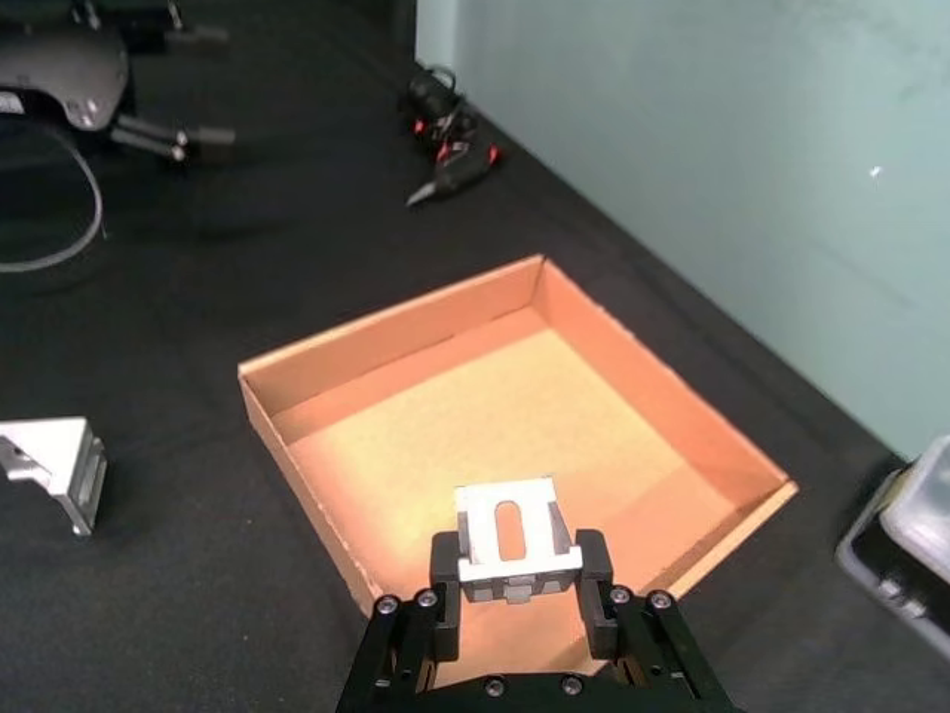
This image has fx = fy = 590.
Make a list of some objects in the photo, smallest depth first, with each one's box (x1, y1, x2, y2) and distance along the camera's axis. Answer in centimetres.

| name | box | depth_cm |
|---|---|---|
| orange cardboard box | [239, 257, 796, 685] | 32.1 |
| black red screwdriver tool | [407, 138, 500, 206] | 48.0 |

